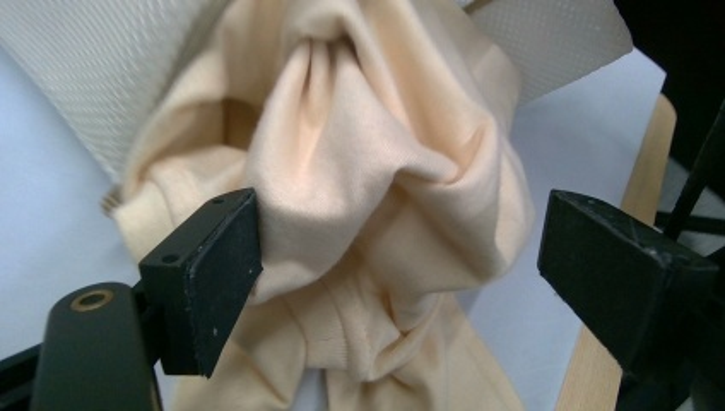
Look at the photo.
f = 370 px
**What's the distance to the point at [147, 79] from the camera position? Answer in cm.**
Estimated at 13.6 centimeters.

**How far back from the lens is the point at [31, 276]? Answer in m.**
Estimated at 0.138 meters.

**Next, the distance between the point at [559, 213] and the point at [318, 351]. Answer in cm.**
Somewhere around 9.5 centimeters.

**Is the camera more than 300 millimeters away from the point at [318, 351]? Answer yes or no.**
No.

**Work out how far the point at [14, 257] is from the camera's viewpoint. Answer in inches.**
5.4 inches or so.

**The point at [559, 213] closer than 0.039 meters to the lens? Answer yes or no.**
No.

